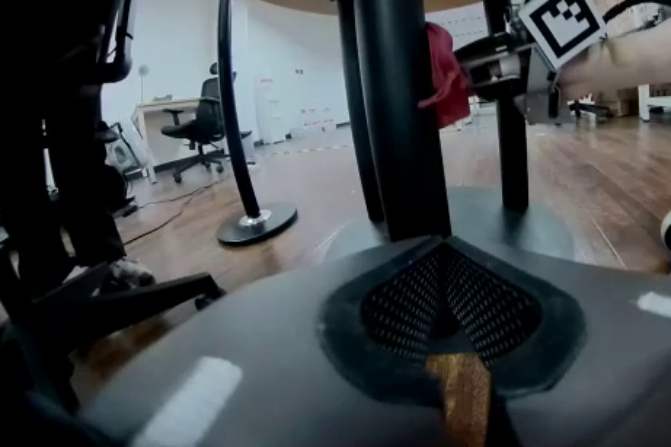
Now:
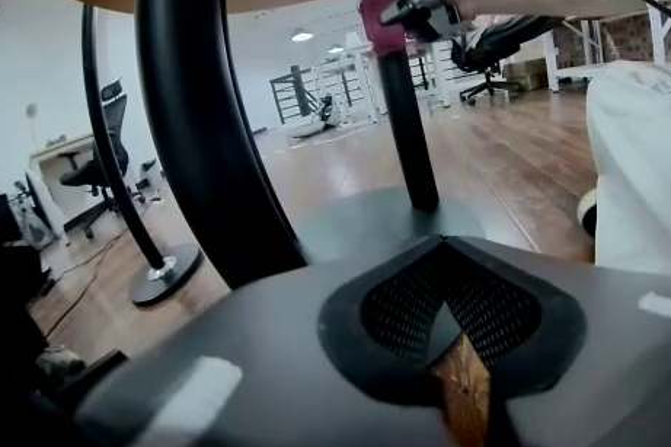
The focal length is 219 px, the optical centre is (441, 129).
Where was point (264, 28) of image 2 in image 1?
hidden
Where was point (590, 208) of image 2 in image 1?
out of view
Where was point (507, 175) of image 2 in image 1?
[594, 192]
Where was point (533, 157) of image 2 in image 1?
[620, 180]
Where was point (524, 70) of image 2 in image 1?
[615, 95]
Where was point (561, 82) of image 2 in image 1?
[652, 111]
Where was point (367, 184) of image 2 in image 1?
[457, 182]
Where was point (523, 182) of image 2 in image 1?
[609, 201]
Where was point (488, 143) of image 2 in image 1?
[576, 162]
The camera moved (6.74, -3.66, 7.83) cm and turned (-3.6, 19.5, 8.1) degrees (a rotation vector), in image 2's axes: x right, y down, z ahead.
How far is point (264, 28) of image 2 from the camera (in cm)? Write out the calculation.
In image 1: hidden, so can't triangulate
Estimated depth ~ 368.6 cm
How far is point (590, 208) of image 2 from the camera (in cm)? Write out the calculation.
In image 1: out of view, so can't triangulate
Estimated depth ~ 30.5 cm
